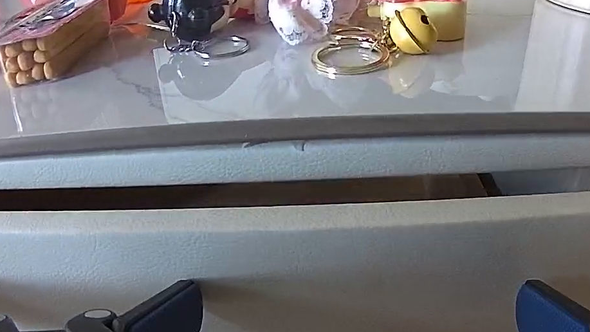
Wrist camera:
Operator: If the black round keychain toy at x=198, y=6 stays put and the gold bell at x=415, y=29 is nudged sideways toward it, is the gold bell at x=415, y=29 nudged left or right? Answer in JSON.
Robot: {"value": "left"}
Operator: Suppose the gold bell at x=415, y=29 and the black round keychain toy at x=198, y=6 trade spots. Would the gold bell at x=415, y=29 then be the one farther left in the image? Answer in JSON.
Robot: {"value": "yes"}
